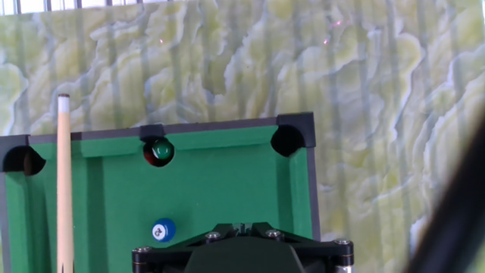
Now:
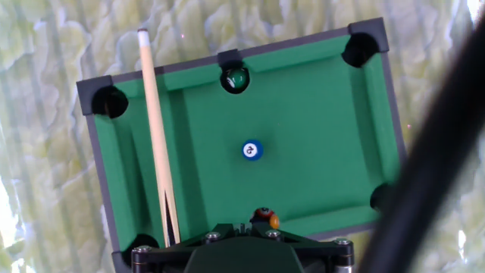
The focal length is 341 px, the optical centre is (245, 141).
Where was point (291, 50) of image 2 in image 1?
[216, 133]
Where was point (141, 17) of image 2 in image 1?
[81, 70]
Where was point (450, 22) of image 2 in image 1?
[397, 114]
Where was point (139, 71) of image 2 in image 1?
[56, 135]
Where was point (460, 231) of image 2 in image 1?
out of view
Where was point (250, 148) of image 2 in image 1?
[159, 230]
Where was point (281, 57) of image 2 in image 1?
[205, 138]
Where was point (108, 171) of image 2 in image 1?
[12, 233]
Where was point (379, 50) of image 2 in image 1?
[305, 145]
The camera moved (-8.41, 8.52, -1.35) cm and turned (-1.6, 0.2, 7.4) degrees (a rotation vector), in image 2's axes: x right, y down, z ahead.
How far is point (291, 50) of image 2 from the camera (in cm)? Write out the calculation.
Same point in image 1: (216, 133)
Lens distortion: small
Without the rotation = (216, 133) rotated by (1.6, -0.2, -7.4) degrees = (213, 127)
Disparity in x = 213 - 291 = -78 px
Pixels from centre = 213 - 245 = -32 px
Depth = (focal length × move right - pixels from centre × move ahead) / disparity = (341 × (-8.41) - (-32) × (-1.35)) / (-78) = (-2867.81 - 43.2) / (-78) = -2911.01 / (-78) = 37.3 cm
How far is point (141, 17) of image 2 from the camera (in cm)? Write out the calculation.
Same point in image 1: (81, 70)
Lens distortion: small
Without the rotation = (81, 70) rotated by (1.6, -0.2, -7.4) degrees = (70, 82)
Disparity in x = 70 - 141 = -71 px
Pixels from centre = 70 - 245 = -175 px
Depth = (focal length × move right - pixels from centre × move ahead) / disparity = (341 × (-8.41) - (-175) × (-1.35)) / (-71) = (-2867.81 - 236.25) / (-71) = -3104.06 / (-71) = 43.7 cm
